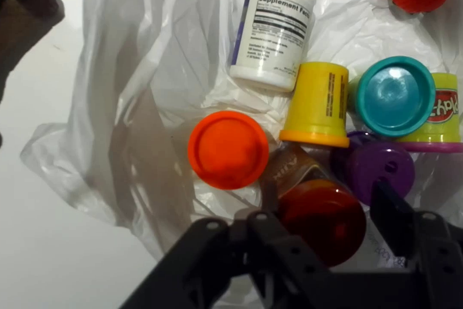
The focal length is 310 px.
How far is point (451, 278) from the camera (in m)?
0.08
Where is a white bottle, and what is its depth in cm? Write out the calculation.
Location: (269, 70)
Edges: (238, 33), (304, 47)
Apparent span = √((304 − 238)² + (47 − 33)²) = 67 px
Actual span ≈ 4.4 cm
Depth = focal length × actual span / apparent span = 310 × 4.4 / 67 = 20.4 cm
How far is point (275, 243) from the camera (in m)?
0.10
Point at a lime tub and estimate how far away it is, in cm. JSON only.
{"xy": [440, 130], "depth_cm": 21.7}
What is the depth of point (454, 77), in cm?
22.3
